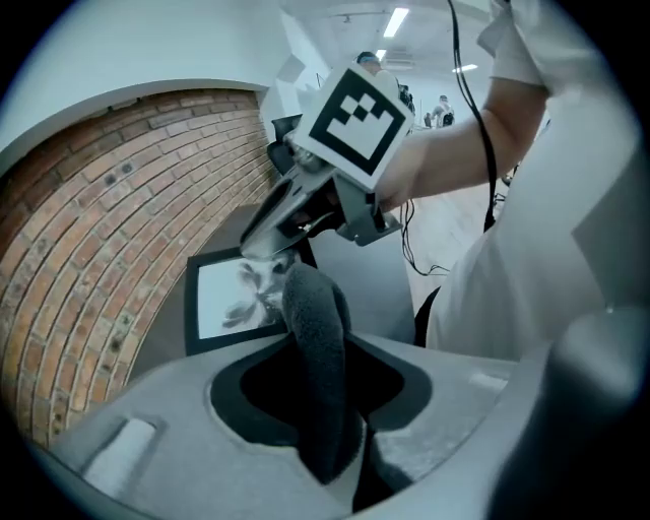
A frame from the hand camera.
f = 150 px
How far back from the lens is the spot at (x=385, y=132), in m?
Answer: 0.083 metres
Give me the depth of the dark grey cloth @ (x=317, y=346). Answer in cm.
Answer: 8.6 centimetres
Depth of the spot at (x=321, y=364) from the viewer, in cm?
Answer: 8.2 centimetres
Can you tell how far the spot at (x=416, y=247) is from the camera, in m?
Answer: 1.339 metres
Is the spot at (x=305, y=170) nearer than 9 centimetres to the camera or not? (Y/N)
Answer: N
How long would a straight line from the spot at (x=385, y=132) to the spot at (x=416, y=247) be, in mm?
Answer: 1523 millimetres
